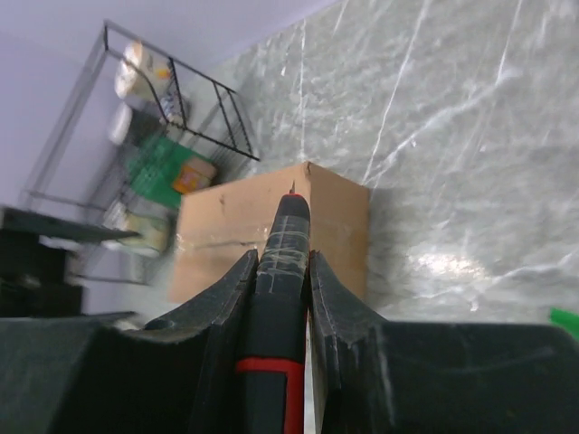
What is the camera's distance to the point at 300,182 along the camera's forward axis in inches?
14.54

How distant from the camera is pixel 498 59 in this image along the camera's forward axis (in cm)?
35.8

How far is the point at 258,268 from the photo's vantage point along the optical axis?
0.422ft

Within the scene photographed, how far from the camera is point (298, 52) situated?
0.595 meters

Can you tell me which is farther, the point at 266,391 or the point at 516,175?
the point at 516,175

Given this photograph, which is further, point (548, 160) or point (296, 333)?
point (548, 160)

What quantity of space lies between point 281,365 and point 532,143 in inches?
12.89

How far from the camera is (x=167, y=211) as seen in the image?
0.791 meters

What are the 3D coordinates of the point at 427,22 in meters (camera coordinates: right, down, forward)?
(0.159, -0.234, 0.427)

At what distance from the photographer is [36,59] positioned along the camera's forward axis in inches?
32.17

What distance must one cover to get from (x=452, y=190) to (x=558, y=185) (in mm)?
89

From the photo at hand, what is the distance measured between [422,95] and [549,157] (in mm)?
156

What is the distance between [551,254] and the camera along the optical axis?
29.2 centimetres

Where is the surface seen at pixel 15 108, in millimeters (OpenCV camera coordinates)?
(-629, -238, 789)

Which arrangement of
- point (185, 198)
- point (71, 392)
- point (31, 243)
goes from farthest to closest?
point (185, 198) → point (31, 243) → point (71, 392)

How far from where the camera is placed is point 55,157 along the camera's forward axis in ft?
2.752

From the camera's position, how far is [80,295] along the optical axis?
0.386m

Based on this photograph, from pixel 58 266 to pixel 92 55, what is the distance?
67.2 cm

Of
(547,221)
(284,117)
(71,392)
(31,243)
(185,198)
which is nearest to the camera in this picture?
(71,392)

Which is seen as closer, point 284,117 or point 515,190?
point 515,190

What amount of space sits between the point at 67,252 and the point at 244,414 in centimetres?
39.5

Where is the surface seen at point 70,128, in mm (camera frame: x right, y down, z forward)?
(-551, -210, 858)

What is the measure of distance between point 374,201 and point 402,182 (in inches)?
1.55
